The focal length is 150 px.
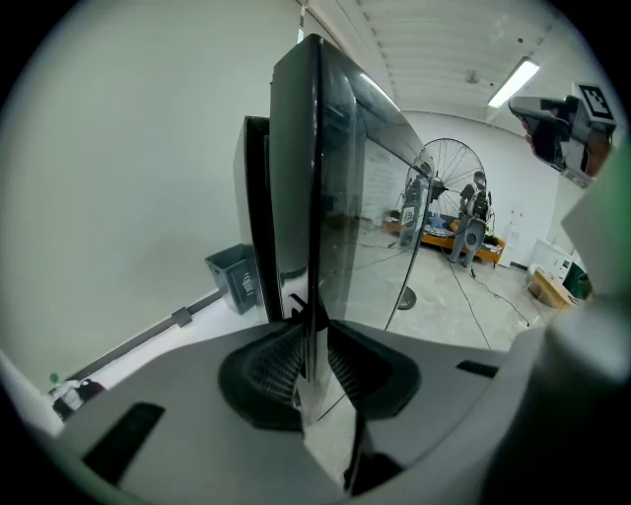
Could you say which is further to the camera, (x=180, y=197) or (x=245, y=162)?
(x=180, y=197)

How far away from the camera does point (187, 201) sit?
45.3 centimetres

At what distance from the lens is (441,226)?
2.414 m

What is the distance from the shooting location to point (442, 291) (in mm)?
1337

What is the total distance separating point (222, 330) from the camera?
569mm

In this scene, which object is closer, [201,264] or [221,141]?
[221,141]

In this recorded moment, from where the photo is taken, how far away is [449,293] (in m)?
1.290

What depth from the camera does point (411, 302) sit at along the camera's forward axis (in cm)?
119.9

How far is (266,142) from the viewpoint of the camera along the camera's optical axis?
0.126 meters

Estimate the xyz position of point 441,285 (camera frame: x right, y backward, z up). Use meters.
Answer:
(1.497, -1.430, -0.435)

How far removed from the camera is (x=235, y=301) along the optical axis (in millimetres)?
596

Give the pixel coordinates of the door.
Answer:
(345,196)

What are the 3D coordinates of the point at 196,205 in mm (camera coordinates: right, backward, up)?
(-480, -491, 176)

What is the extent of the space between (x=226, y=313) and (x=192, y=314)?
18.7cm

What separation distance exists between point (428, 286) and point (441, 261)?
0.942 metres

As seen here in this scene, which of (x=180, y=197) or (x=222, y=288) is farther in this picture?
(x=222, y=288)

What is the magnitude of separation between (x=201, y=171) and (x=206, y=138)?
132 millimetres

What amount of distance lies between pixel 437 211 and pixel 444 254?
0.920 m
